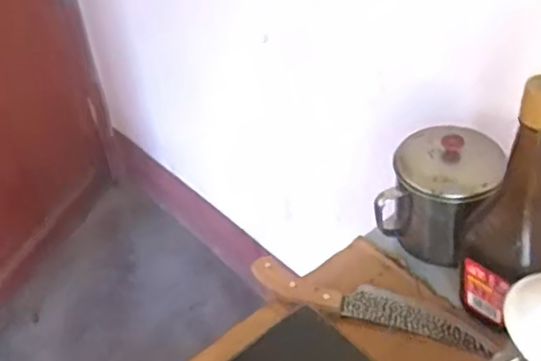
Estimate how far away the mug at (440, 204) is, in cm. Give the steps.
Edges: (472, 128), (405, 251)
True span ≈ 15.2 cm
Apparent span = √((472 - 405)² + (251 - 128)²) = 140 px
Focal length ≈ 630 px
Distance = focal length · true span / apparent span = 630 · 15.2 / 140 = 68.4 cm
